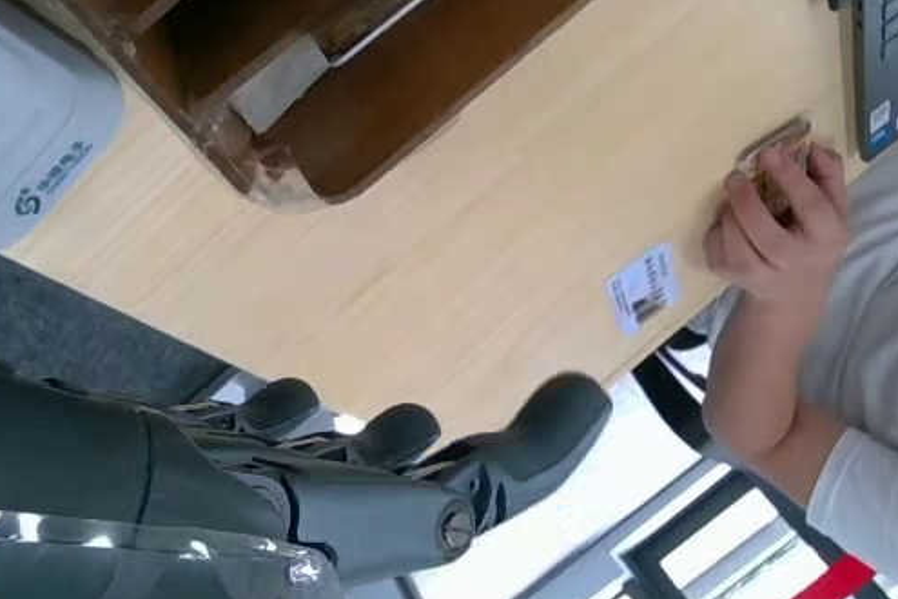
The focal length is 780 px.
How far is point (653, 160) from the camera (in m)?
0.481
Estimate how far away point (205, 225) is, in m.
0.356
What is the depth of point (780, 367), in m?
0.659
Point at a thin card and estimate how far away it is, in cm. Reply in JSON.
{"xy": [644, 289], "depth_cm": 57.4}
